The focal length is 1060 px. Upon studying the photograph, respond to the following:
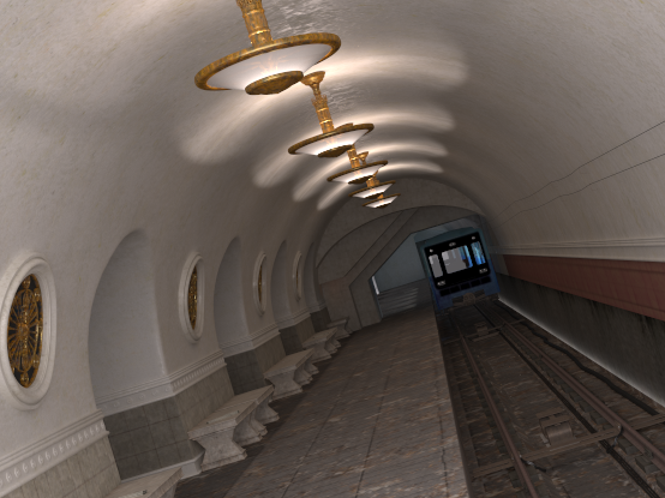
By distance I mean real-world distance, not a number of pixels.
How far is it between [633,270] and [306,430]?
4585 millimetres

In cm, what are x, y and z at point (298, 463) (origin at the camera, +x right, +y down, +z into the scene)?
(-36, 226, 1124)

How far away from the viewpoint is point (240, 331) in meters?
18.8

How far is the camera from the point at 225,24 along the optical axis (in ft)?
28.3

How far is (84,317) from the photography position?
10040mm

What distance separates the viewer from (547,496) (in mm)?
10570

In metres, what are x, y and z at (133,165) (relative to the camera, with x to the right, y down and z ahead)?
(-1.86, -0.79, 10.14)

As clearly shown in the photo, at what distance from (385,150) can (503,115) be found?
340 inches

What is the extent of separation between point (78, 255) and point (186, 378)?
4.28 metres

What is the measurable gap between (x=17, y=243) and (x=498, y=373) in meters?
15.2

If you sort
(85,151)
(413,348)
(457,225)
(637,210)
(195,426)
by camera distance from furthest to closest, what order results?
1. (457,225)
2. (413,348)
3. (195,426)
4. (637,210)
5. (85,151)

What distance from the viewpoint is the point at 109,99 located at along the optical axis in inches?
331

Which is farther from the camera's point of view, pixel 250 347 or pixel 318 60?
pixel 250 347

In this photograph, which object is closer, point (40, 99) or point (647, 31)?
point (647, 31)

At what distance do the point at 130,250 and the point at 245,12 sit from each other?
549 cm

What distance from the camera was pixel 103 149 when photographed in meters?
9.10

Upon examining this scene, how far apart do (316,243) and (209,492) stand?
62.8 ft

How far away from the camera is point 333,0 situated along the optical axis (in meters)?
8.86

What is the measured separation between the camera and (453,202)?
30942 mm

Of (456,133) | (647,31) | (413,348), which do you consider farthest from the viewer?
(413,348)

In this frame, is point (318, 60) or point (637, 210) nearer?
point (318, 60)

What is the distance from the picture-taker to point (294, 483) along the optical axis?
1019 cm

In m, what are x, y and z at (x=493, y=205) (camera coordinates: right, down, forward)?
(4.01, -1.07, 26.24)
